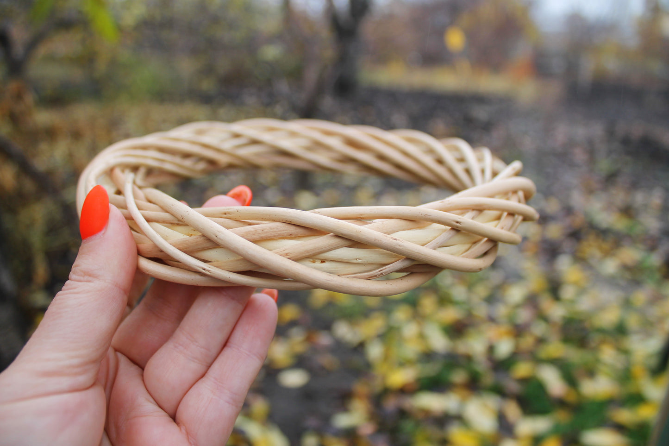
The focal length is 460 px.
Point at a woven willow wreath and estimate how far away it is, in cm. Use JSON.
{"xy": [311, 232], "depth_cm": 14.2}
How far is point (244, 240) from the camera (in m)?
0.133
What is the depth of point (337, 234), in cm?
13.5
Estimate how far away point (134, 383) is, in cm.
17.2
